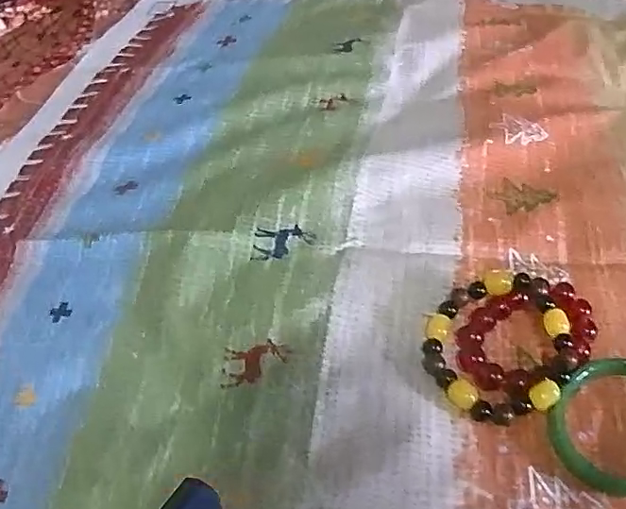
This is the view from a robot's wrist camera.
Input: Depth estimate for the striped cloth at <258, 364>, please. Roughly is fine.
Output: 28 cm.
Input: Quick one: depth of the surface at <556, 350>? Roughly is fine.
Output: About 26 cm from the camera.
Input: Guess how far the surface at <509, 483> is from the lens. Roughly is fine.
Output: It's 22 cm away.
Input: Find the depth of the surface at <24, 33>. Roughly is fine.
Output: Depth: 67 cm.
Input: Measure how much further back the surface at <286, 100> is relative to the surface at <79, 246>. Roughly is fine.
Output: by 9 cm
Input: I'd like the distance from the camera to the surface at <160, 90>. Roughly is fine.
Output: Its depth is about 50 cm.
Input: Estimate the true distance between the surface at <238, 75> and the striped cloth at <258, 364>. Roughly is fine.
Output: I get 31 cm.
